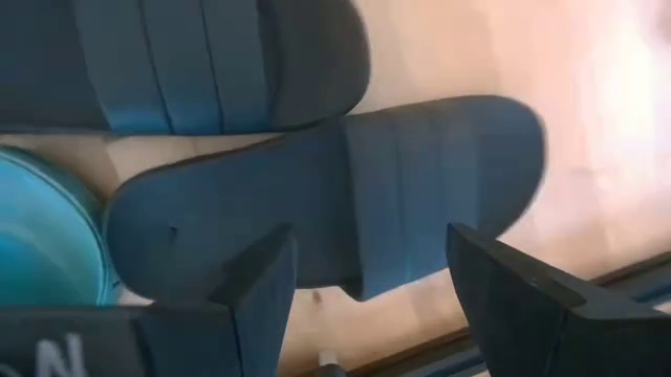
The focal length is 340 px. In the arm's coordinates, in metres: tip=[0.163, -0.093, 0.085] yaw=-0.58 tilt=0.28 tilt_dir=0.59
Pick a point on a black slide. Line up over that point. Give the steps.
Black slide: pixel (346, 199)
Where the gripper would land: (341, 209)
Offset right in the picture: about 0.003 m
Offset up in the picture: about 0.005 m
Picture right, in the arm's axes = (cos(yaw), sin(yaw)) = (cos(-0.58), sin(-0.58)) = (0.836, -0.548)
Picture up, in the arm's axes = (-sin(yaw), cos(yaw)) = (0.548, 0.836)
Move = offset right * picture right + offset up * picture up = 0.003 * (0.836, -0.548) + 0.005 * (0.548, 0.836) = (0.005, 0.003) m
New position = tip + move = (0.163, -0.093) + (0.005, 0.003) = (0.168, -0.090) m
Length of the move = sqrt(0.005^2 + 0.003^2) = 0.006 m
Lined up before the move (within 0.02 m)? 0.006 < 0.02, so yes
